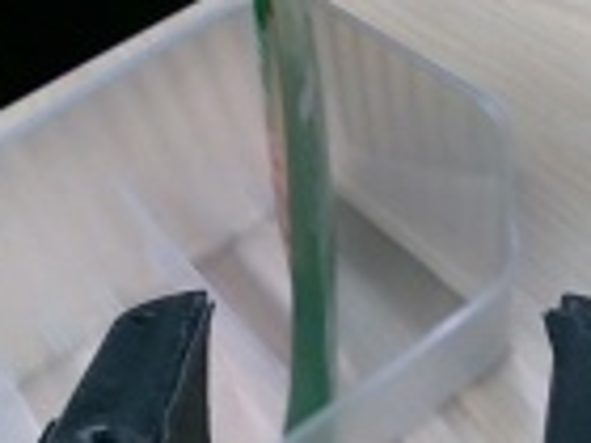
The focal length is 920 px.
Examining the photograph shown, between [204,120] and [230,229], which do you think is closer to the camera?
[204,120]

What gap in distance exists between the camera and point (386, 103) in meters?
0.326

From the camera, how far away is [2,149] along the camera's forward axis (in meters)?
0.318

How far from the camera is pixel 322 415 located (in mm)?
257

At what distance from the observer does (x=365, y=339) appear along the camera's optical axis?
0.340 metres

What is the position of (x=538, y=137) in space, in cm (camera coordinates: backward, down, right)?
(-39.1, -3.5, 10.2)

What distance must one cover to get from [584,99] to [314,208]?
21.3 centimetres

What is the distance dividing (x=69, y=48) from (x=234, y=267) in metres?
0.666

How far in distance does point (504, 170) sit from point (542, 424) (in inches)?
3.38

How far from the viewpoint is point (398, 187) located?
1.149 ft

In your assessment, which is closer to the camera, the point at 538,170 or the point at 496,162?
the point at 496,162

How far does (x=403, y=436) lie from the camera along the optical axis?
301 mm

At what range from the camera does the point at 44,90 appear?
1.667 ft

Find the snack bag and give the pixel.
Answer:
(284,132)

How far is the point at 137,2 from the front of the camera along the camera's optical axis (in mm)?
988

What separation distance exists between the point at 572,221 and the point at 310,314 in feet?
0.516

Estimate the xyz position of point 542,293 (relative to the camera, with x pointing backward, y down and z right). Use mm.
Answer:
(-333, 27, 90)
